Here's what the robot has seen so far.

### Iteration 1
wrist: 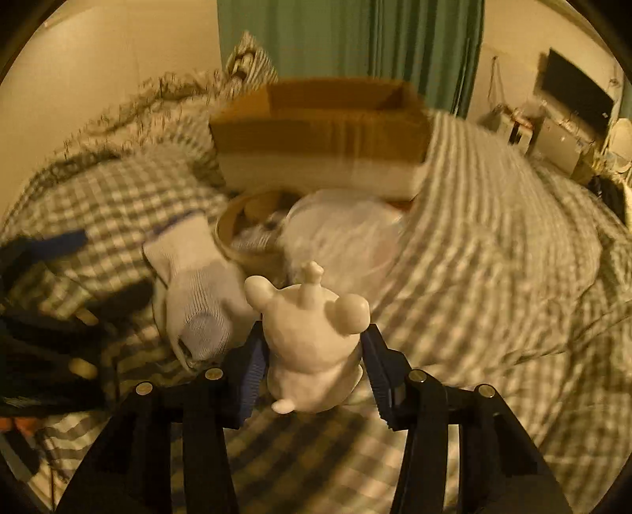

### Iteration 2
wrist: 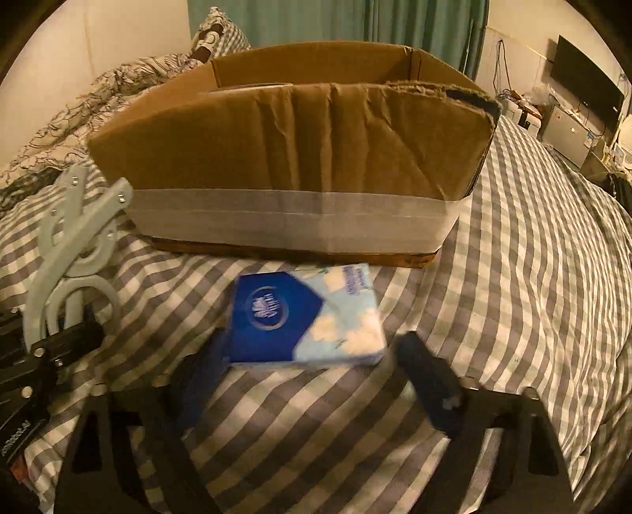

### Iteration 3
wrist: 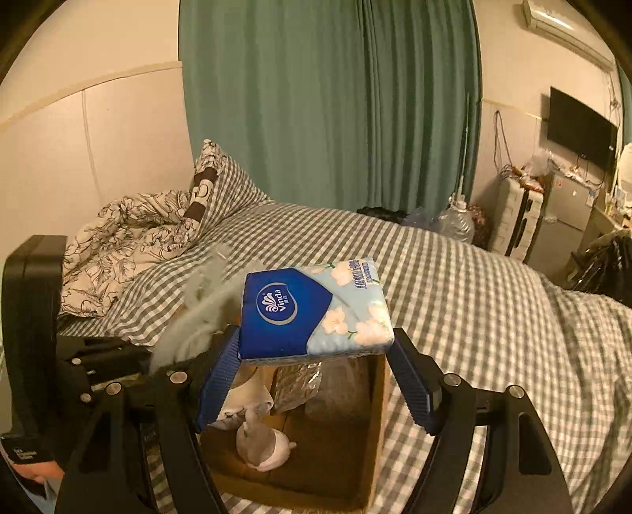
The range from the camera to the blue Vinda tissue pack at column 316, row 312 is 11.0 cm.
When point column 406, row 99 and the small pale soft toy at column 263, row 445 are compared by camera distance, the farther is point column 406, row 99.
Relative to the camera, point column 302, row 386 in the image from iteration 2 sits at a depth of 10.4 cm.
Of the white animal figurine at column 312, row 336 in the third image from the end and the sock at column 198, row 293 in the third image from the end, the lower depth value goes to the white animal figurine.
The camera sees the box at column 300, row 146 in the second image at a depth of 8.1 cm.
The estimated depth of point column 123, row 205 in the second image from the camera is 9.4 cm.
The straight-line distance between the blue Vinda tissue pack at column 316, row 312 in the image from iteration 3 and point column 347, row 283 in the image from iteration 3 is 2.2 cm.
